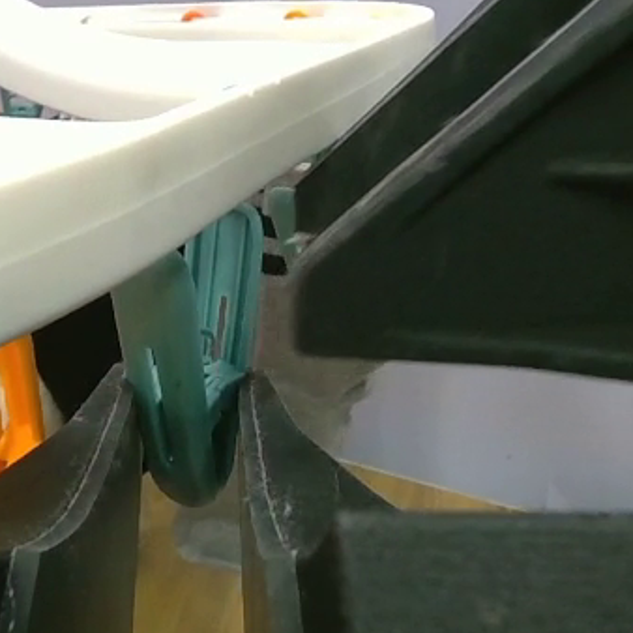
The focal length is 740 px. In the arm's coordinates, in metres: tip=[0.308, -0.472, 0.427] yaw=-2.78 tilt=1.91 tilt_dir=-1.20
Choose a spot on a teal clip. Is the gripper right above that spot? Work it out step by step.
Teal clip: pixel (191, 377)
Going straight down, the gripper lands at: (192, 384)
Gap right in the image ≈ 0.000 m
Gap up in the image ≈ -0.022 m
Image right, in the arm's axes = (cos(yaw), sin(yaw)) = (cos(-2.78), sin(-2.78)) = (-0.935, -0.354)
Image up, in the arm's axes = (-sin(yaw), cos(yaw)) = (0.354, -0.935)
Move = gap right × image right + gap up × image up = 0.000 × (-0.935, -0.354) + (-0.022) × (0.354, -0.935) = (-0.008, 0.021) m
Target = tip + move = (0.308, -0.472) + (-0.008, 0.021) = (0.300, -0.451) m
Distance to move = √((-0.008)² + 0.021²) = 0.022 m
Lined up (within 0.02 m)? 0.022 ≥ 0.02, so no
